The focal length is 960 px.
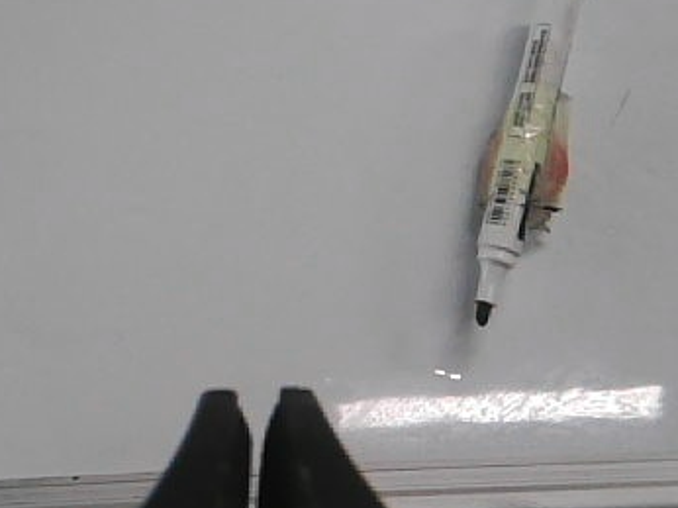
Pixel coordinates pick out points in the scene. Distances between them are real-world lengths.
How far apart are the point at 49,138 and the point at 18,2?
0.06 metres

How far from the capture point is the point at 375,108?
36.4 cm

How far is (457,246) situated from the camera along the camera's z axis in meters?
0.35

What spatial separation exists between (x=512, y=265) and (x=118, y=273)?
0.14 metres

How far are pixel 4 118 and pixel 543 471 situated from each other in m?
0.23

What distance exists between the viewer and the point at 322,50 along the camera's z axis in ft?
1.21

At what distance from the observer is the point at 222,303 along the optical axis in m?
0.34

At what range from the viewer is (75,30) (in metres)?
0.37

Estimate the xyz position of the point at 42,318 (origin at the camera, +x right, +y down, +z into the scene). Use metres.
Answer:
(-0.105, 0.023, 0.338)

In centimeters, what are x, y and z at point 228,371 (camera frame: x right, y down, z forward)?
(-3.9, 4.1, 33.9)

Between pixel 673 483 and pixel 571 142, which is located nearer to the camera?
pixel 673 483

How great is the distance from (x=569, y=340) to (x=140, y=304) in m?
0.15

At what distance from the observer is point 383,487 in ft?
1.10

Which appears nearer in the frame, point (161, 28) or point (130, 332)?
point (130, 332)

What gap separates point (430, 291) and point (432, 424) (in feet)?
0.15

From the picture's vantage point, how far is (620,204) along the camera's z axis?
36.3 centimetres

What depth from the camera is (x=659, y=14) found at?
381mm

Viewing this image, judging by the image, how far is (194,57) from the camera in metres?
0.36

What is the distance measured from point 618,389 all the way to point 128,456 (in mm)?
170

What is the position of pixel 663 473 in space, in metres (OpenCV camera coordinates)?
(0.108, 0.073, 0.344)
